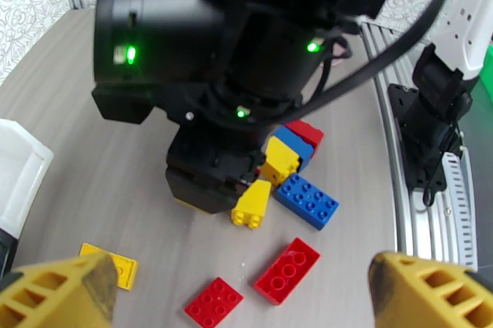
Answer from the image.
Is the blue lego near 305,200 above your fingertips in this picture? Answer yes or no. Yes.
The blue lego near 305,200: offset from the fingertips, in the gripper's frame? Right by 7.0cm; down by 11.1cm; forward by 16.9cm.
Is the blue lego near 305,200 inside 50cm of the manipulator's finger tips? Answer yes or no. Yes.
